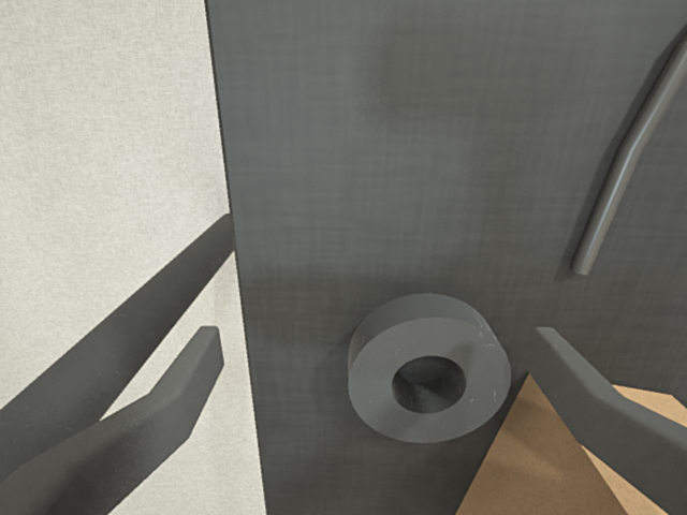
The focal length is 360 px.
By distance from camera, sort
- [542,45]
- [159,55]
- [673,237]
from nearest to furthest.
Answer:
1. [542,45]
2. [673,237]
3. [159,55]

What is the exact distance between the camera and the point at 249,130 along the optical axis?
130mm

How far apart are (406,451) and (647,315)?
134 millimetres

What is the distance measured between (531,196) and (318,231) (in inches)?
3.33

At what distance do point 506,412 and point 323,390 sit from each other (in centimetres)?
9.4

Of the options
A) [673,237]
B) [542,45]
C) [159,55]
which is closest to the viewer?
[542,45]

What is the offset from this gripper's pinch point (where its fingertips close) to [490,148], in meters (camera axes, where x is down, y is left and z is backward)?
(-0.071, -0.043, -0.011)

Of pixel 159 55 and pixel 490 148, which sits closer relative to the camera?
pixel 490 148

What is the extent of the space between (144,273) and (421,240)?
1183 mm

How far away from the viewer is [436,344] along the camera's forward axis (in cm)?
14.3

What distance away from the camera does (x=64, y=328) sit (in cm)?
121.5

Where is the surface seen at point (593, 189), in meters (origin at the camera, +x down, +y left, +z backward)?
(-0.026, -0.096, -0.136)

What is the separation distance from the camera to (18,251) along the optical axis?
1.102 m

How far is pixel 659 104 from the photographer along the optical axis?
11.8 cm

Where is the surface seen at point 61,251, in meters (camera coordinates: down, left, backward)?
(-0.018, 0.872, -1.100)

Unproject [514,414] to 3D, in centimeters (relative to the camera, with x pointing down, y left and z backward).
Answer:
(7.8, -8.5, -17.6)

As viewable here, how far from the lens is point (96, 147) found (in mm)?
974

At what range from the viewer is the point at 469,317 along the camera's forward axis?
144 mm

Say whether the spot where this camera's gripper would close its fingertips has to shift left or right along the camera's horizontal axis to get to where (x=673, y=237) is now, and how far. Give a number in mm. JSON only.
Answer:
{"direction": "right", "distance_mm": 122}

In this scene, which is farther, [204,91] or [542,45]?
[204,91]

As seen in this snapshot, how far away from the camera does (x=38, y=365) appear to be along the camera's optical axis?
1280 mm

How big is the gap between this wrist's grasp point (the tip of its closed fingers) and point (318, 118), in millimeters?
83

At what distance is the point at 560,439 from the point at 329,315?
0.107 meters

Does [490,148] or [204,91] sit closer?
[490,148]

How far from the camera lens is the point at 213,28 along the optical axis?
117 mm
